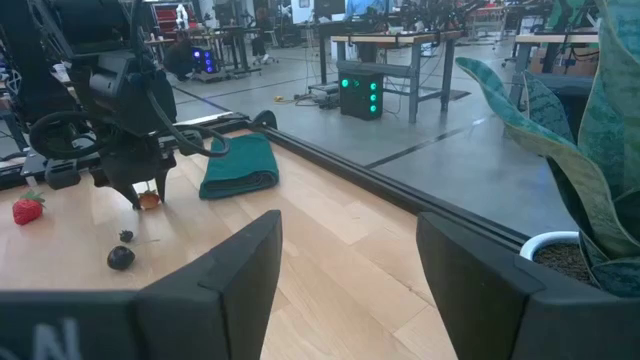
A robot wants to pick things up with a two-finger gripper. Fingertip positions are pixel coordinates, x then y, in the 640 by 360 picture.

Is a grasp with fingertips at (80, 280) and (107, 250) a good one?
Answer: No

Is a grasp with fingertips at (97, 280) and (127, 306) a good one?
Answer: No

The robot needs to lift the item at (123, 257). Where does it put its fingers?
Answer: [[98, 272], [145, 252]]

